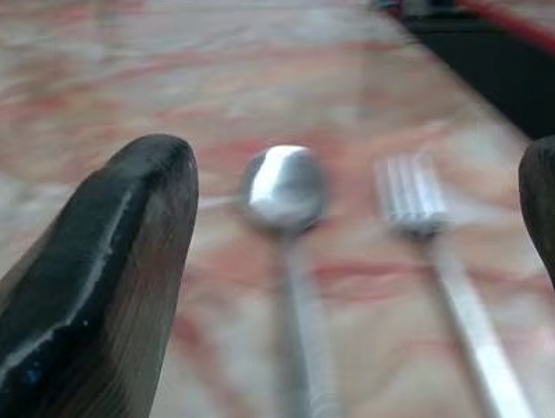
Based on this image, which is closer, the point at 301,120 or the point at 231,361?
the point at 231,361

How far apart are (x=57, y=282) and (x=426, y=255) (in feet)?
0.639

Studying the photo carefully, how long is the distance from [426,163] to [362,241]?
0.090m

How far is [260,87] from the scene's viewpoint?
444 mm

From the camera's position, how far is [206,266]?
0.754 feet

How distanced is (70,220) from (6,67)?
0.509 meters

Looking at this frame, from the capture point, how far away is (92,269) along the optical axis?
2.38 inches

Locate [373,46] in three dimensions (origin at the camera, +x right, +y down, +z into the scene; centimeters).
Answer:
(9.6, -16.2, 55.7)

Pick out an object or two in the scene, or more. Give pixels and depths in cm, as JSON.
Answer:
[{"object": "spoon", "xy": [283, 188], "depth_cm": 25.6}]

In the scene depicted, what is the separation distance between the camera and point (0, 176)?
12.12 inches

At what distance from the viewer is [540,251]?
0.099m

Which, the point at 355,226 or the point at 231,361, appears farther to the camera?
the point at 355,226

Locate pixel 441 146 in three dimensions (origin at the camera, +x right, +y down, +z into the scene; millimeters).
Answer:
(97, -37, 332)

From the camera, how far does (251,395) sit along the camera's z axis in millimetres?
172

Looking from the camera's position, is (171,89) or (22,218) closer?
(22,218)

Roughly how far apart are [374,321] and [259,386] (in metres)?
0.050

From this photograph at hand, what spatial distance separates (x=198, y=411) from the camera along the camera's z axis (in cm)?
16.7

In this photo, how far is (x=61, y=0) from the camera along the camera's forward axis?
2.635 ft
